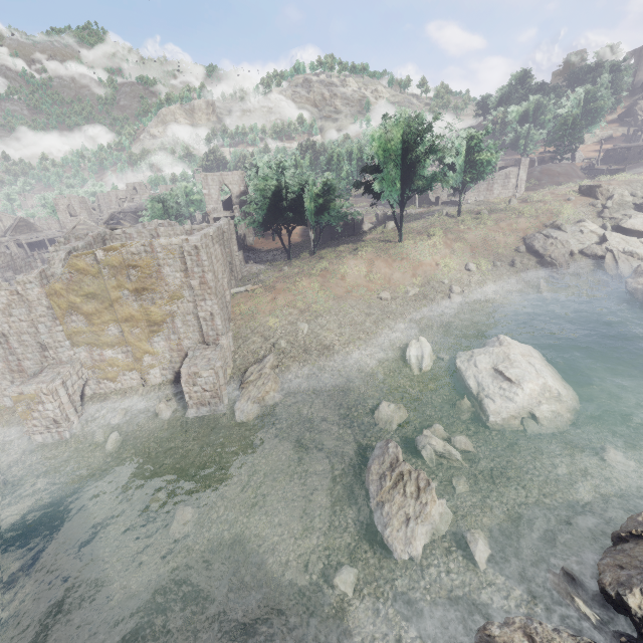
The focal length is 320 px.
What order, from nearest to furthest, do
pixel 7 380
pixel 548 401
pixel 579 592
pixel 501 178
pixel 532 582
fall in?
1. pixel 579 592
2. pixel 532 582
3. pixel 548 401
4. pixel 7 380
5. pixel 501 178

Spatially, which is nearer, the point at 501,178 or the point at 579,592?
the point at 579,592

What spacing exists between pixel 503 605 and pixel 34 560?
1839 centimetres

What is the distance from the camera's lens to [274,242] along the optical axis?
162 ft

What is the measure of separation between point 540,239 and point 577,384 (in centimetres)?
2090

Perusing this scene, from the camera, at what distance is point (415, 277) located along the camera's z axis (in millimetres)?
31750

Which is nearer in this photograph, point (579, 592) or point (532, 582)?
point (579, 592)

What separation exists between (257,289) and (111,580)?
67.9ft

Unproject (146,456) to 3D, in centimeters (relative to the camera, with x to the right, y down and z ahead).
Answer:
(-972, 749, 1783)

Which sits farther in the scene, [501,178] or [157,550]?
[501,178]

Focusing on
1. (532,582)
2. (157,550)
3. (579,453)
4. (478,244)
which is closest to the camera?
(532,582)

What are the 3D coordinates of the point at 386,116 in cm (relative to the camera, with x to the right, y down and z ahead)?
(574, -1820, 2848)

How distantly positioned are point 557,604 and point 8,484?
24859mm

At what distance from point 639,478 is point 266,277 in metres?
28.9

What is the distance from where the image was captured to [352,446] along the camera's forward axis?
16516mm

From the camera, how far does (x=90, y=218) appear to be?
245 ft

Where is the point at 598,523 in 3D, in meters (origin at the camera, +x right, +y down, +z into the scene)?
(10.10, 7.39, 11.73)

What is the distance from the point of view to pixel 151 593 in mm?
11984

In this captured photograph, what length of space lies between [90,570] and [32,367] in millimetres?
14210

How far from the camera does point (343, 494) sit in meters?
14.2

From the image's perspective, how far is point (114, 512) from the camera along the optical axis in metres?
15.2

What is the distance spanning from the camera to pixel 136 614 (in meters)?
11.5

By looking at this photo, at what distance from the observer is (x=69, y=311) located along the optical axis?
65.3 feet
